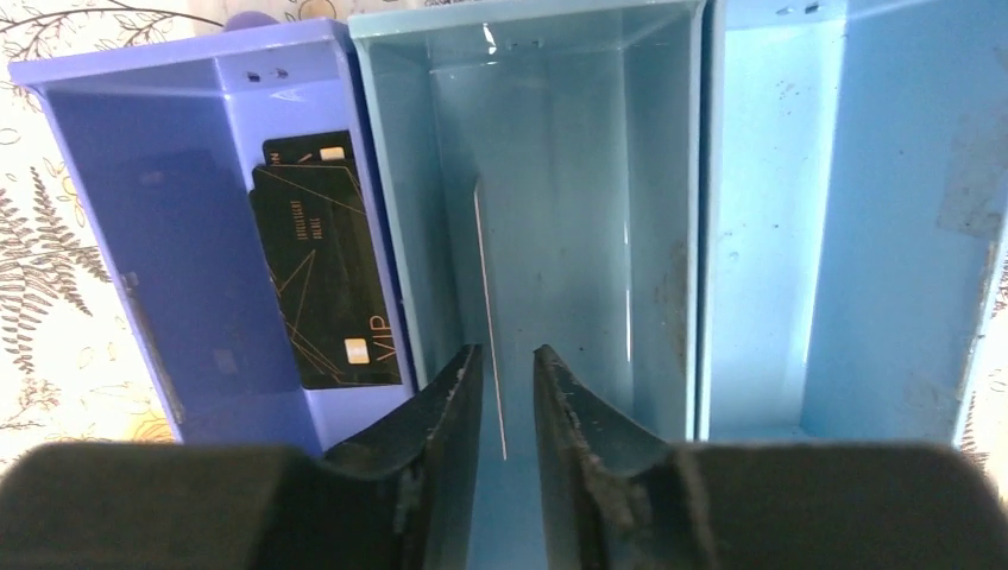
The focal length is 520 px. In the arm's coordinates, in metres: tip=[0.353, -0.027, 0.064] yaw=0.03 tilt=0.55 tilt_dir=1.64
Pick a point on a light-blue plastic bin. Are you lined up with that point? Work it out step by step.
Light-blue plastic bin: at (666, 178)
Going straight down, the gripper lands at: (511, 291)
Offset right in the image: about 0.044 m
Offset up in the image: about 0.049 m
Image right, in the arm's axes = (cos(yaw), sin(yaw)) = (cos(0.03), sin(0.03)) = (1.000, 0.030)
Image up, in the arm's axes = (-sin(yaw), cos(yaw)) = (-0.030, 1.000)
Move = offset right * image right + offset up * image up = 0.044 * (1.000, 0.030) + 0.049 * (-0.030, 1.000) = (0.043, 0.050) m
Goal = tip + move = (0.353, -0.027) + (0.043, 0.050) = (0.396, 0.023) m
Distance to move = sqrt(0.043^2 + 0.050^2) = 0.066 m
Lined up (within 0.02 m)? 0.066 >= 0.02, so no
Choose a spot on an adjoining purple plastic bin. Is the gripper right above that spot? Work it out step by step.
Adjoining purple plastic bin: at (143, 236)
Going straight down, the gripper lands at: (511, 291)
Offset right in the image: about -0.099 m
Offset up in the image: about 0.035 m
Image right, in the arm's axes = (cos(yaw), sin(yaw)) = (cos(0.03), sin(0.03)) = (1.000, 0.030)
Image up, in the arm's axes = (-sin(yaw), cos(yaw)) = (-0.030, 1.000)
Move = offset right * image right + offset up * image up = -0.099 * (1.000, 0.030) + 0.035 * (-0.030, 1.000) = (-0.100, 0.032) m
Goal = tip + move = (0.353, -0.027) + (-0.100, 0.032) = (0.253, 0.005) m
Distance to move = sqrt((-0.100)^2 + 0.032^2) = 0.105 m
Lined up (within 0.02 m)? 0.105 >= 0.02, so no
